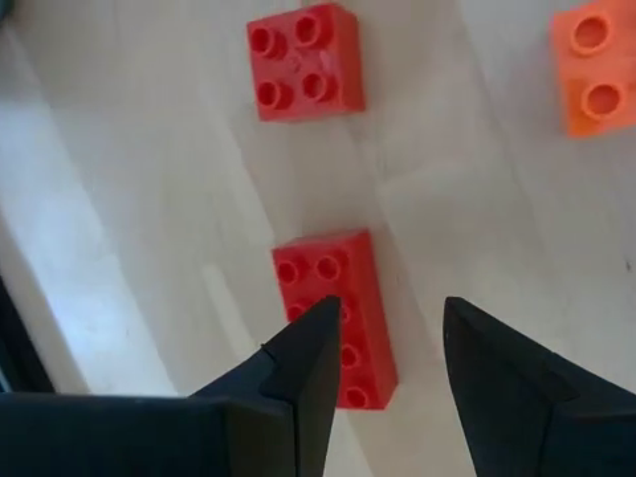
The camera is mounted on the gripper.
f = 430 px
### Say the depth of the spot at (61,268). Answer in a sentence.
I'd say 9.6 in.

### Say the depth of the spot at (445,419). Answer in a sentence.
I'd say 6.3 in.

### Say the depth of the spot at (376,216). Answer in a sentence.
I'd say 6.1 in.

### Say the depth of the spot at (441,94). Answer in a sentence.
I'd say 5.3 in.

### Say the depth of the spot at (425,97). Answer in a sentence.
I'd say 5.4 in.

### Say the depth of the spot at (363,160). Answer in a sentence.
I'd say 6.0 in.

